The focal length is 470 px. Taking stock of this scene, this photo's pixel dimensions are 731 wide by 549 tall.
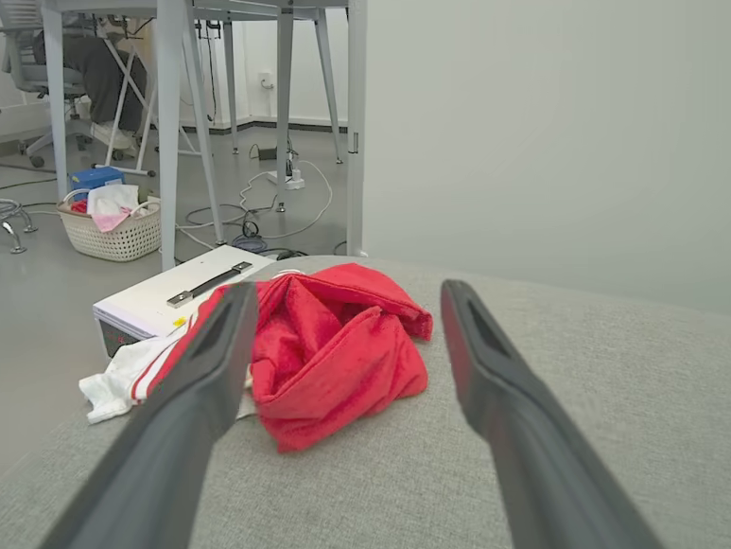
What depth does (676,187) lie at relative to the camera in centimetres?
62.8

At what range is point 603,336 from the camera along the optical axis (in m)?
0.402

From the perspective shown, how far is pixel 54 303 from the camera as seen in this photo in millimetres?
1187

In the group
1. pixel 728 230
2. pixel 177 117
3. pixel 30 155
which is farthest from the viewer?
pixel 30 155

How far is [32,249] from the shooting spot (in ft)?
4.841

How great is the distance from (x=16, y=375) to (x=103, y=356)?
184 millimetres

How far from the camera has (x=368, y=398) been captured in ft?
0.955

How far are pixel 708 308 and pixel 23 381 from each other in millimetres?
1241

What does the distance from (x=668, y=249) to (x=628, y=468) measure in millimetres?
491

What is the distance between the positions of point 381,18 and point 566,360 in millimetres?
540

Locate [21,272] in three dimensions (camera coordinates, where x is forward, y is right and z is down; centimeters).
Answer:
(134.1, -107.7, -0.7)

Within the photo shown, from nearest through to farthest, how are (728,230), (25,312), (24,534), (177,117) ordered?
(24,534) < (728,230) < (177,117) < (25,312)

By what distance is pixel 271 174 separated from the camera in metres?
2.155

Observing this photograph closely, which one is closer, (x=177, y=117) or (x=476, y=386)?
(x=476, y=386)

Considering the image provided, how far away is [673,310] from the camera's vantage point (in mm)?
460

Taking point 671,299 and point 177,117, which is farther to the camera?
point 177,117

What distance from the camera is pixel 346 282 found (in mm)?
362

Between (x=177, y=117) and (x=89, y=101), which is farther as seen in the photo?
(x=89, y=101)

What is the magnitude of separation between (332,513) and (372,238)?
1.990 feet

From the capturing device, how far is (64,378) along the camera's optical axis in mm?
921

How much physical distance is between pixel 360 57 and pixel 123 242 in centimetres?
95.2

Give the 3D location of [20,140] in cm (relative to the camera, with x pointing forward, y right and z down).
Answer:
(255.9, -207.8, -80.8)

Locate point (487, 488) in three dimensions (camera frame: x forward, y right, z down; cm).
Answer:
(26.8, 6.9, 12.2)
